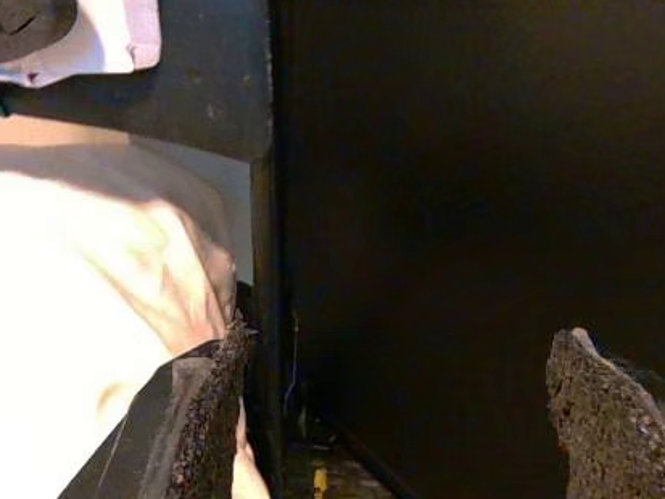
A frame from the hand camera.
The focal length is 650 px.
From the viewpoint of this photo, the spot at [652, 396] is 3.2 inches away.
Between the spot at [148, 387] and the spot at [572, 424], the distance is 2.5 inches.
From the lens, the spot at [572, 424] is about 3.9 inches away.
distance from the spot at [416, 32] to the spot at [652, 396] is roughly 15.7 inches
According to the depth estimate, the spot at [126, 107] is 15.5 inches from the camera.
